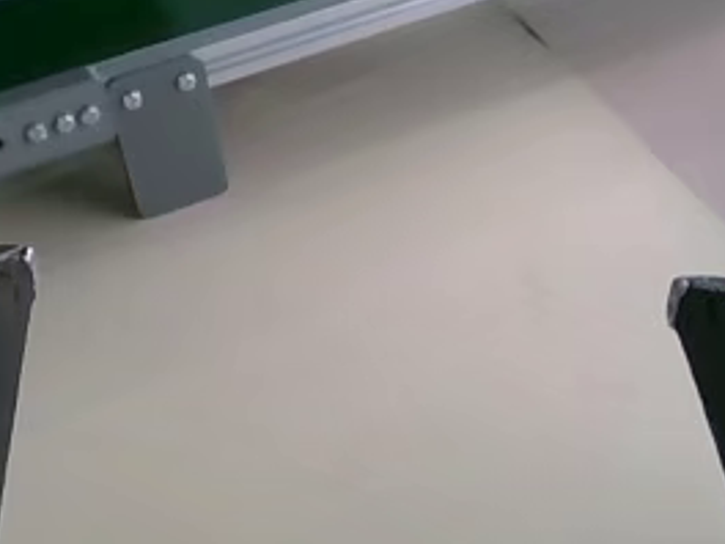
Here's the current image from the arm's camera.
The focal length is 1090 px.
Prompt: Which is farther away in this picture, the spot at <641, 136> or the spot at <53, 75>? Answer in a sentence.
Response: I think the spot at <641, 136>.

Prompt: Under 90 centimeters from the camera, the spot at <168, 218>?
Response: yes

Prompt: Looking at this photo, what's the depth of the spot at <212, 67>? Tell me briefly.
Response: Estimated at 34.8 centimeters.

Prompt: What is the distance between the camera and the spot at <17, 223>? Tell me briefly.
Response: Estimated at 36.8 centimeters.

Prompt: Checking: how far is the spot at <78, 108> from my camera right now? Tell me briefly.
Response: Roughly 33.3 centimeters.

